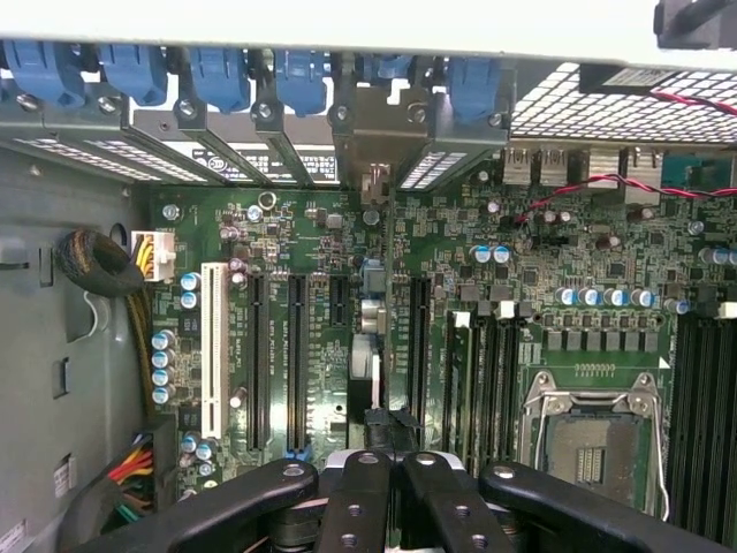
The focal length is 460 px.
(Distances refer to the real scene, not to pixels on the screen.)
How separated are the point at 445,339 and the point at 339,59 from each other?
155 mm

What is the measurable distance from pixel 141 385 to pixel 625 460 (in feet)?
0.850

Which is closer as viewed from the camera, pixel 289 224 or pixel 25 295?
pixel 25 295

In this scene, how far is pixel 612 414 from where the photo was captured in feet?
0.787

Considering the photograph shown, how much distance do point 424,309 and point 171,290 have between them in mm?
128

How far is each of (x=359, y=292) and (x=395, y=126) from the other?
121 millimetres

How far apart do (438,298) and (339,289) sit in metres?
0.051

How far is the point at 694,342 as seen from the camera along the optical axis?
23.9cm

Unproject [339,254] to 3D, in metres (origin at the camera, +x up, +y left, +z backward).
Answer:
(0.014, 0.014, -0.231)

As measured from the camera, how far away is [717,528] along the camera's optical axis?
0.805 ft

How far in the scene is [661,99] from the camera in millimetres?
124

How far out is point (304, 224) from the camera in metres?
0.229

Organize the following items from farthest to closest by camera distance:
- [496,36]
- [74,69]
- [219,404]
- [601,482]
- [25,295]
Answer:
[601,482] → [219,404] → [25,295] → [74,69] → [496,36]

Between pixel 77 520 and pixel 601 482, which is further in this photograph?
pixel 601 482

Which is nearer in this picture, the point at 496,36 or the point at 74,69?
the point at 496,36

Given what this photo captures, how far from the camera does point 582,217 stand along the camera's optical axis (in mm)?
233

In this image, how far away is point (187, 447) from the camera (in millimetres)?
227

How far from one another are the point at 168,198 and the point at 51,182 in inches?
2.57

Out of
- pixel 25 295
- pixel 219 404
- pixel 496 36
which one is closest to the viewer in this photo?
pixel 496 36

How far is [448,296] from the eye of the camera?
23.4cm

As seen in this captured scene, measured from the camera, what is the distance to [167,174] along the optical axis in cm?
19.5

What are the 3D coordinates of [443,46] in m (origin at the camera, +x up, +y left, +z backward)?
(0.041, -0.013, -0.079)

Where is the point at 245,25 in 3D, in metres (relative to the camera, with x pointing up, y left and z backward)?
(0.044, 0.021, -0.077)
